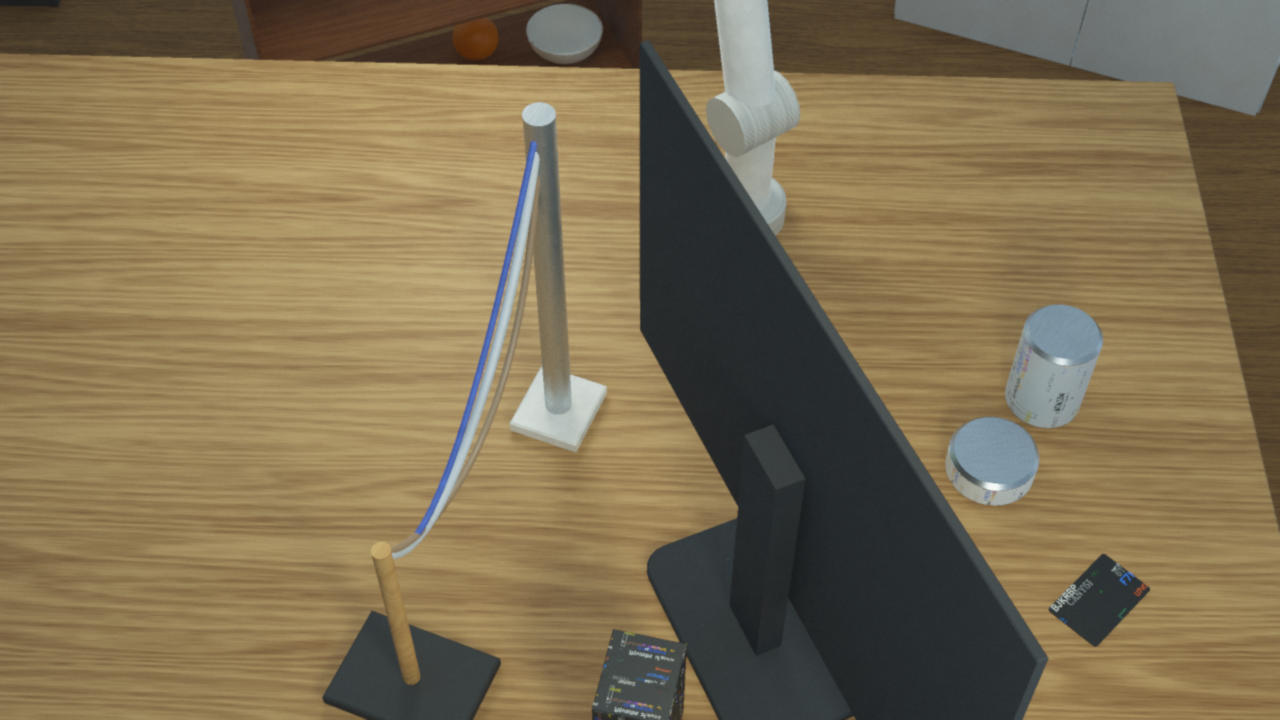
Q: Taking depth into account, what's the distance between the monitor located at [802, 480] and point [628, 220], in metres?
A: 0.6 m
Q: Camera distance of the monitor located at [802, 480], in metres?
A: 1.2 m
Q: Check whether point [632, 269] lies at a greater depth than the card located at [1099, 600].
A: yes
Q: Which is farther from the spot the photo was taken from, point [820, 643] or point [967, 143]?
A: point [967, 143]
